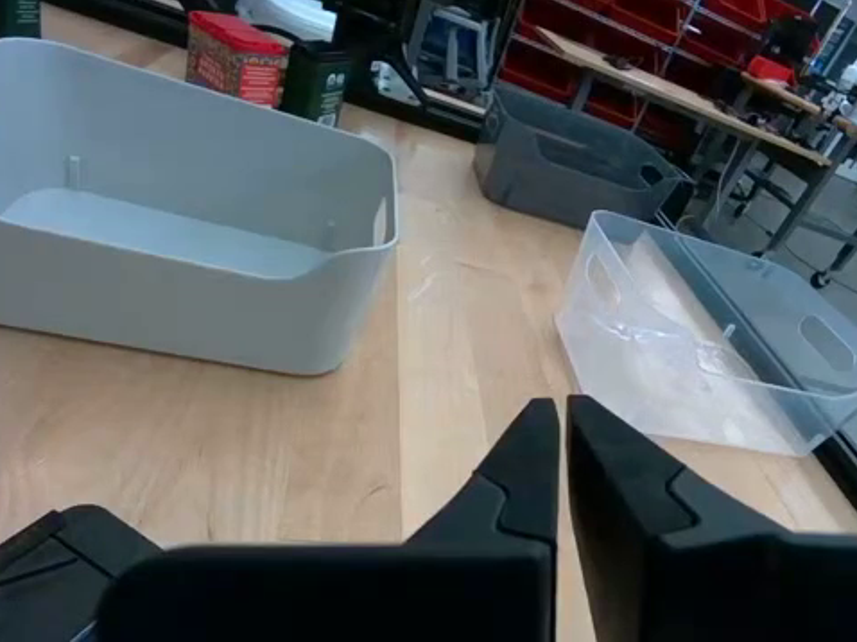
| lateral correction for the red boxy spice at (235, 58) | Left 8.1 in. |
| gripper-frame vertical shift to the red boxy spice at (235, 58) | Up 3.5 in. |
| the red boxy spice at (235, 58) forward separation from fingertips along the approach axis | 14.5 in. |
